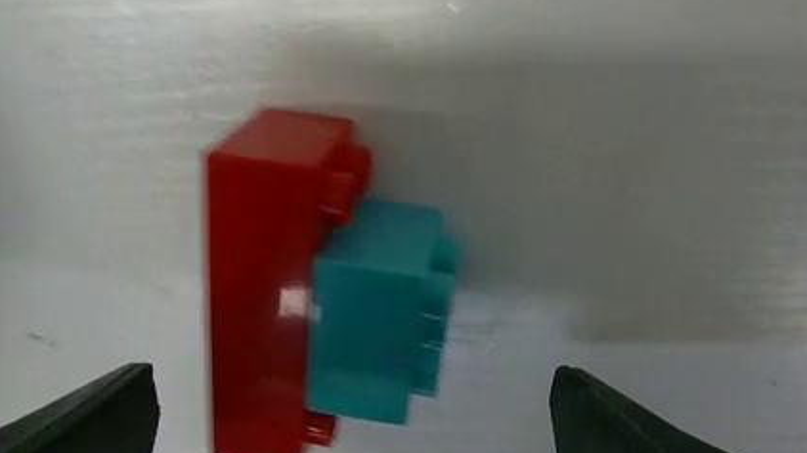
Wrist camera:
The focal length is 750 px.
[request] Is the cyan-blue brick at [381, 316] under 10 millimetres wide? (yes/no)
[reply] No
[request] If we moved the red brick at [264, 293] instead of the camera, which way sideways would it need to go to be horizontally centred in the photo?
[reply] Right
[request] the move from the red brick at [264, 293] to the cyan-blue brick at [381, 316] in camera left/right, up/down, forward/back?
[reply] 20 millimetres right; 4 millimetres down; 2 millimetres back
